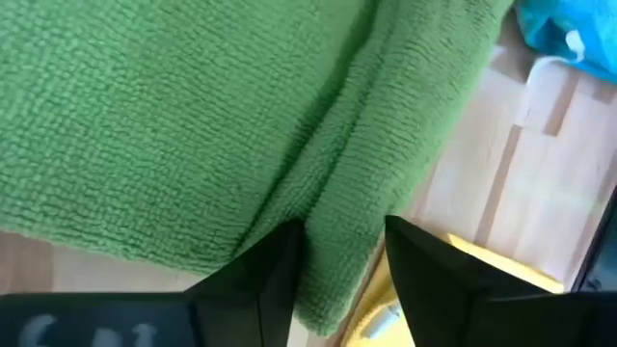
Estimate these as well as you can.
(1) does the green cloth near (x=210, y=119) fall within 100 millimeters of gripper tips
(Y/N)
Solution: Y
